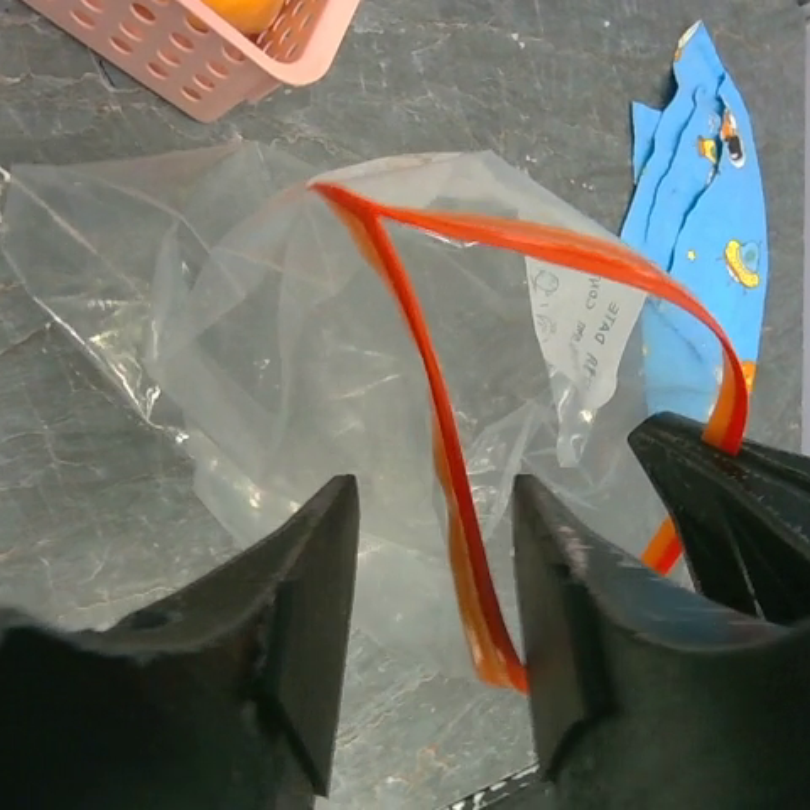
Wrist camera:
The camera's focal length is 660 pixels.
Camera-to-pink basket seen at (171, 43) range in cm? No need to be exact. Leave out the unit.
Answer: 24
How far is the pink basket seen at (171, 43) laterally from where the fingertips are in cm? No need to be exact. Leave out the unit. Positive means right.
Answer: -10
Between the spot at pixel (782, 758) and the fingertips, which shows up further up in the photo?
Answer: the fingertips
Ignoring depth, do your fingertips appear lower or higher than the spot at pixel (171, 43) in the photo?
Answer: lower
